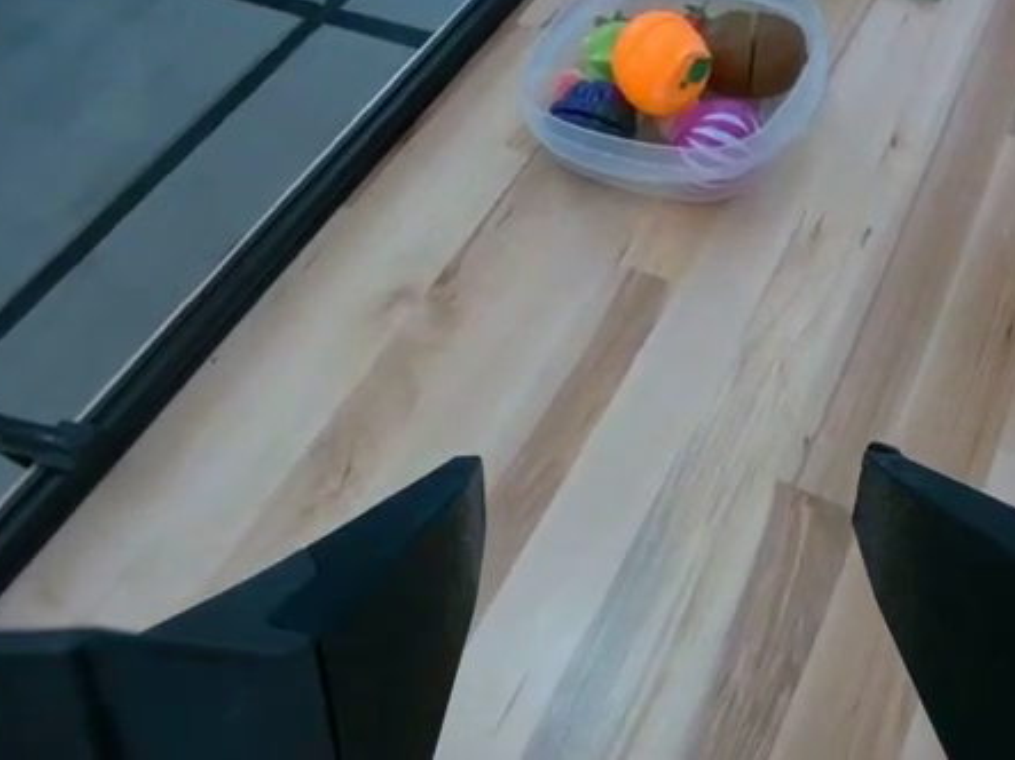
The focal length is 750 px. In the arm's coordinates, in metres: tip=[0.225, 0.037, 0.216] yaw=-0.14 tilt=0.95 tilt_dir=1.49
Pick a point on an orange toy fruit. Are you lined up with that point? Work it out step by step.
Orange toy fruit: pixel (663, 58)
Where the gripper would land, going straight down: (669, 721)
Error right in the image ≈ 0.014 m
Error up in the image ≈ 0.313 m
Image right, in the arm's axes = (cos(yaw), sin(yaw)) = (cos(-0.14), sin(-0.14)) = (0.990, -0.140)
Image up, in the arm's axes = (-sin(yaw), cos(yaw)) = (0.140, 0.990)
Move = error right * image right + error up * image up = 0.014 * (0.990, -0.140) + 0.313 * (0.140, 0.990) = (0.058, 0.308) m
Target = tip + move = (0.225, 0.037) + (0.058, 0.308) = (0.283, 0.345) m
Length of the move = sqrt(0.058^2 + 0.308^2) = 0.313 m
Lined up (within 0.02 m)? 0.313 >= 0.02, so no
